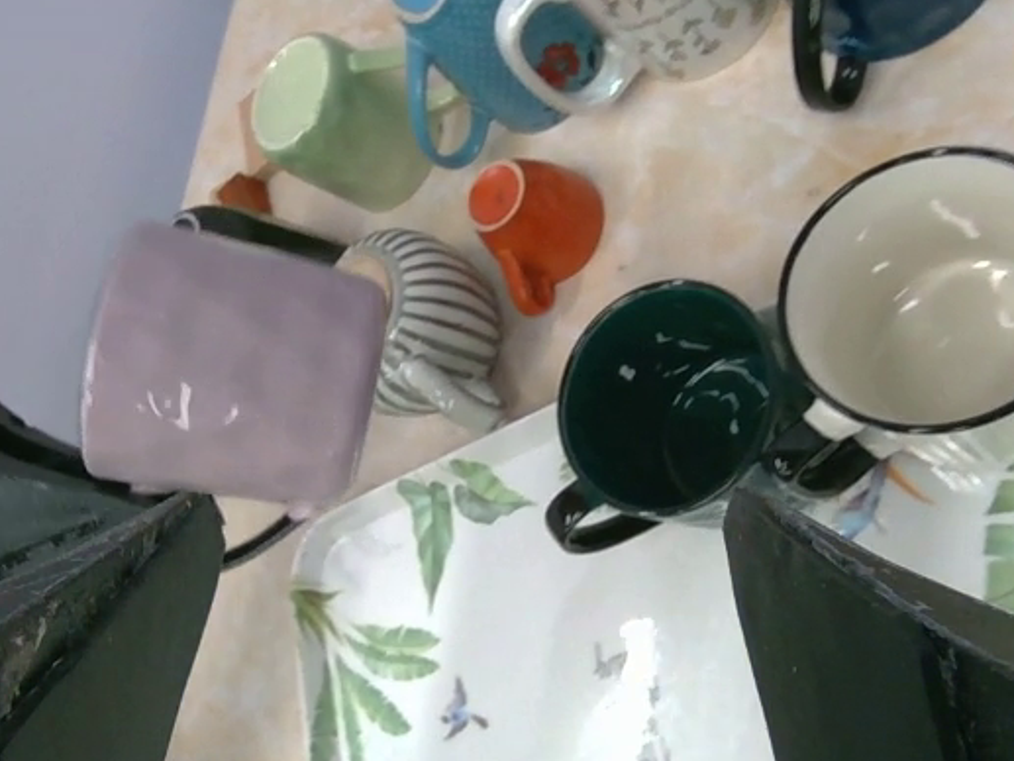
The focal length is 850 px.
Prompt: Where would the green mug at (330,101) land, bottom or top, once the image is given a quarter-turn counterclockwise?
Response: bottom

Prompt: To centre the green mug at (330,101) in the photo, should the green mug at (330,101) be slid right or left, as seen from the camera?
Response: right

